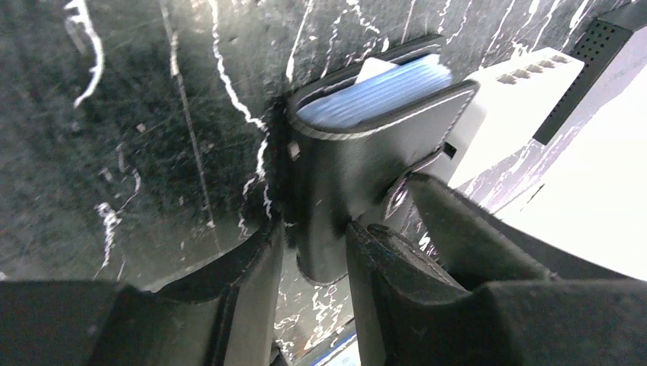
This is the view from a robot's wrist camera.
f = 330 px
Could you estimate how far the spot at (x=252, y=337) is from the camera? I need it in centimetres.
8.6cm
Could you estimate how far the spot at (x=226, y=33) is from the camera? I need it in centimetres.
7.9cm
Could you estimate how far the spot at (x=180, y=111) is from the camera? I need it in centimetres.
8.5cm
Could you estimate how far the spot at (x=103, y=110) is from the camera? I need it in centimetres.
7.4cm
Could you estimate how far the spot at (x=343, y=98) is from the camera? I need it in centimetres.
10.7cm
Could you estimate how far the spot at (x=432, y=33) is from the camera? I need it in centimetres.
12.8cm
